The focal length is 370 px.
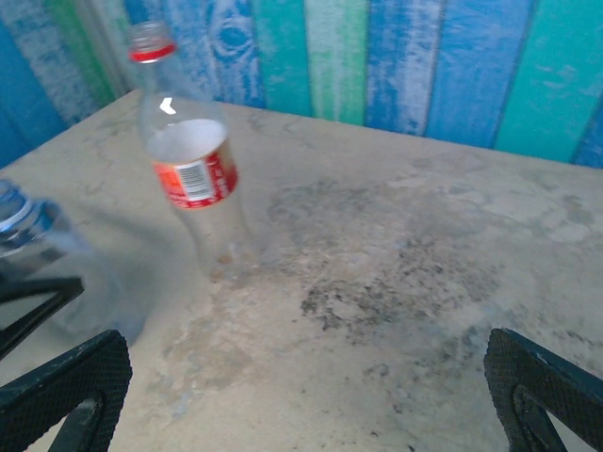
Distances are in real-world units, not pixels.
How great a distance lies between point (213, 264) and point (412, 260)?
0.663 ft

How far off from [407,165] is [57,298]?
41.2cm

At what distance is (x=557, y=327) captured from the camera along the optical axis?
12.27 inches

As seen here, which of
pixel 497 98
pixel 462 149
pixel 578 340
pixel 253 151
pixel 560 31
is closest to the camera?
pixel 578 340

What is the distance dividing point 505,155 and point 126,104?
26.83 inches

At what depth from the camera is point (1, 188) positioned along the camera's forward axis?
226 mm

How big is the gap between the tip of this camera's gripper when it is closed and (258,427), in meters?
0.227

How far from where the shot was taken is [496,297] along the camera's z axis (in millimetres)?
339

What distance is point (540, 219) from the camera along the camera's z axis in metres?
0.399

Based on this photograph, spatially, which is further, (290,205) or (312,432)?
(290,205)

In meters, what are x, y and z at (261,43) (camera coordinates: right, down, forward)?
(-0.065, -0.290, 0.591)

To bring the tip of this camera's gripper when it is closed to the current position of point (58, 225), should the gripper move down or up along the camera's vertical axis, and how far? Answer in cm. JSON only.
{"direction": "up", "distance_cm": 3.1}

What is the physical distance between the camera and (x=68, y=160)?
0.600 metres

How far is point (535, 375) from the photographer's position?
0.245 ft

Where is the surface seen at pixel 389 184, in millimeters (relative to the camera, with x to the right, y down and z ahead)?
(112, -50, 469)

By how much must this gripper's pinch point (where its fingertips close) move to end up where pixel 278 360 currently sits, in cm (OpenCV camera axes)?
(-2.2, 8.6, 22.4)

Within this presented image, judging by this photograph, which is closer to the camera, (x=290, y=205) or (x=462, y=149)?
(x=290, y=205)

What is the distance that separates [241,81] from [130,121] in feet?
0.717

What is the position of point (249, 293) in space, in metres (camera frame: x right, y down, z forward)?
(-0.053, 0.070, 0.373)

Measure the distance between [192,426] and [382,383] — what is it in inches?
6.08

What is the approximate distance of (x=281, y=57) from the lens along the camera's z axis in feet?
1.932

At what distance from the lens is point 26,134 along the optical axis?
0.683 meters

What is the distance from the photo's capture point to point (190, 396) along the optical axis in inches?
11.99

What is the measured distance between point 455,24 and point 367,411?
438 millimetres

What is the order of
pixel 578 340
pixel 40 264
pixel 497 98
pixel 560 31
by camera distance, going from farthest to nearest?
pixel 497 98
pixel 560 31
pixel 578 340
pixel 40 264

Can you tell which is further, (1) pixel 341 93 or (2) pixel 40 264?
(1) pixel 341 93

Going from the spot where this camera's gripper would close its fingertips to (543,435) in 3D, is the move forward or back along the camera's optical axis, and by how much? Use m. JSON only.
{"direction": "back", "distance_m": 0.017}
